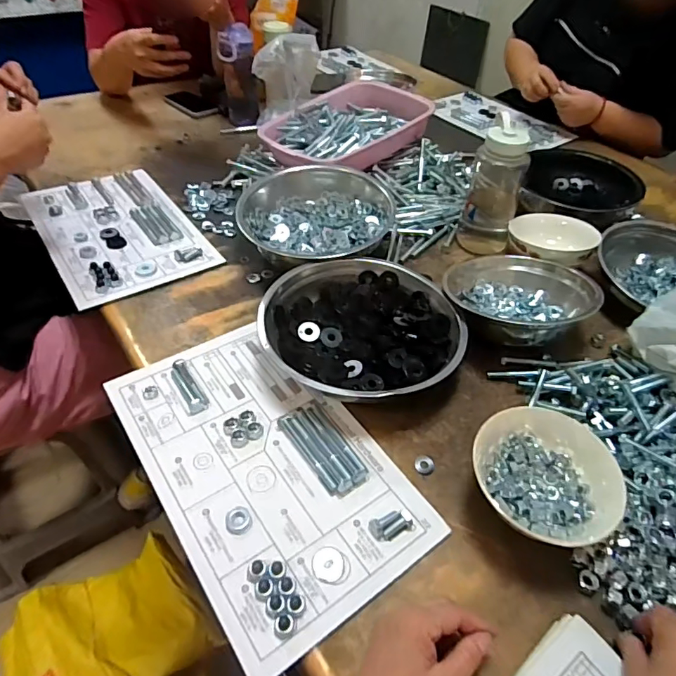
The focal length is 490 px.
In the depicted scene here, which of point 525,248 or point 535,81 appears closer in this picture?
point 525,248

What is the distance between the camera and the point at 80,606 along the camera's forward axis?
95.6cm

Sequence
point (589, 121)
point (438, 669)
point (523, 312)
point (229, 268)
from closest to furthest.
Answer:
point (438, 669) → point (523, 312) → point (229, 268) → point (589, 121)

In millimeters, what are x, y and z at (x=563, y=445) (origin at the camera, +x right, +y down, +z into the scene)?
(251, 119, 538)

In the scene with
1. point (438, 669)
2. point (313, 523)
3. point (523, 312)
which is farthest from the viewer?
point (523, 312)

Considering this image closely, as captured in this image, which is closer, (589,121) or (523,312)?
(523,312)

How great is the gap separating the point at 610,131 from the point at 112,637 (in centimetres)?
160.1

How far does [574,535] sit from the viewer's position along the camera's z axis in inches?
18.65

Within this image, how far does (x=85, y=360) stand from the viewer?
84.6 centimetres

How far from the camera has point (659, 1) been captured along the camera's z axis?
107.9 cm

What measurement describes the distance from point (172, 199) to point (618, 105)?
1113 mm

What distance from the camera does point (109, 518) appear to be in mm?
1171

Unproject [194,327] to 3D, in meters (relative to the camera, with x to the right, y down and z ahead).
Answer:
(-0.204, -0.015, 0.717)

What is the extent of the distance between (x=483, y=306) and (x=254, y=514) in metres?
0.453

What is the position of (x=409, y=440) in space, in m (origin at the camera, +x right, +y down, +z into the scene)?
(0.086, 0.122, 0.588)

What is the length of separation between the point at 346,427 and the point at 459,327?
203 mm

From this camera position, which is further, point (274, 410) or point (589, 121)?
point (589, 121)

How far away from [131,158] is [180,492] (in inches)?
34.79

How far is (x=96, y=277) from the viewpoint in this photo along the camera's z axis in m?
0.777

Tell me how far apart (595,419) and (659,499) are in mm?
122

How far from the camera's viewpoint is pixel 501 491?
0.503m

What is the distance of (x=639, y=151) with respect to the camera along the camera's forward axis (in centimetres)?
128.8

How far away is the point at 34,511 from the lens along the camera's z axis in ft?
4.386
